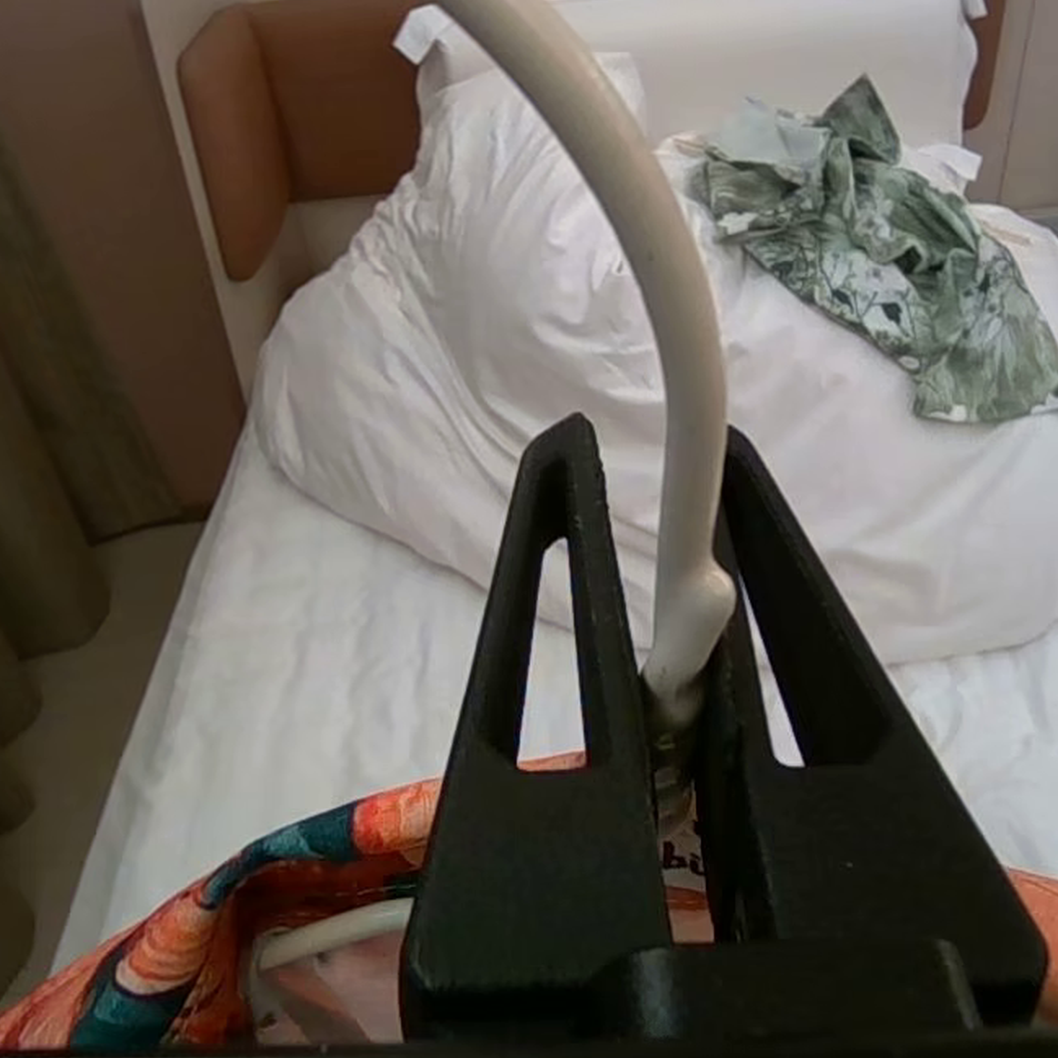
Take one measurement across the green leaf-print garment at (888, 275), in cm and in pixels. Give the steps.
Real size ≈ 39.8 cm
Edges: (757, 113), (1006, 421)
Size in the image = sqrt((1006 - 757)^2 + (421 - 113)^2) = 396 px
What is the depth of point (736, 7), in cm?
134.1
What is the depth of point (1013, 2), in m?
1.636
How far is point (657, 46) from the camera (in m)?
1.306
